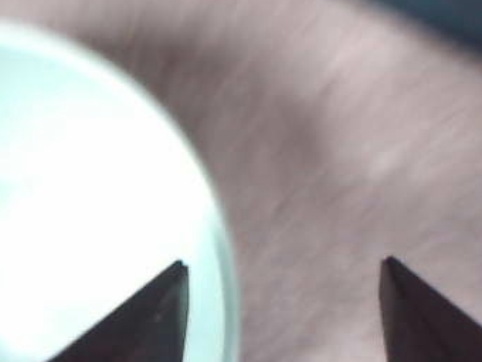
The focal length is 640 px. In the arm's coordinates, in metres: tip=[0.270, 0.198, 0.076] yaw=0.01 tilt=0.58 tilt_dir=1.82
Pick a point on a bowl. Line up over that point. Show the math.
Bowl: at (10, 186)
Spot straight below the gripper: (313, 272)
Offset right in the picture ≈ -0.085 m
Offset up in the picture ≈ 0.023 m
Picture right, in the arm's axes = (cos(yaw), sin(yaw)) = (cos(0.01), sin(0.01)) = (1.000, 0.010)
Picture up, in the arm's axes = (-sin(yaw), cos(yaw)) = (-0.010, 1.000)
Move = offset right × picture right + offset up × picture up = -0.085 × (1.000, 0.010) + 0.023 × (-0.010, 1.000) = (-0.085, 0.022) m
Target = tip + move = (0.270, 0.198) + (-0.085, 0.022) = (0.185, 0.220) m
Distance to move = √((-0.085)² + 0.022²) = 0.088 m
Lined up to begin with (within 0.02 m)? 0.088 ≥ 0.02, so no
